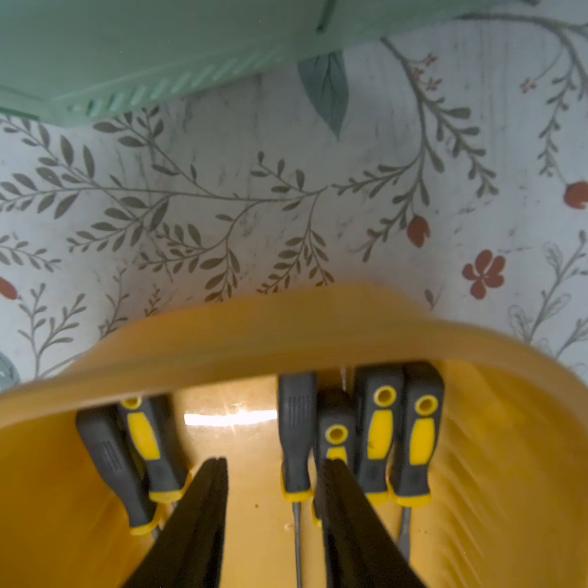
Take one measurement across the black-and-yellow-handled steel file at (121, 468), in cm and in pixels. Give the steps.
True size ~ 1.4 cm
Edge pixels: (101, 477), (135, 463)
Size in pixels = sqrt((135 - 101)**2 + (477 - 463)**2) = 37 px
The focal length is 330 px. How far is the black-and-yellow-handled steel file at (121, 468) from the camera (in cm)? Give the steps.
Distance from the camera = focal length * true size / size in pixels = 330 * 1.4 / 37 = 12.5 cm
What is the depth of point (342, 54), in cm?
10.6
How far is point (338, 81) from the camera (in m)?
0.11
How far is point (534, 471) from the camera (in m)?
0.09
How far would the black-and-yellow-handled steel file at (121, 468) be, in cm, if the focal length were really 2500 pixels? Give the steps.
Distance from the camera = focal length * true size / size in pixels = 2500 * 1.4 / 37 = 94.6 cm
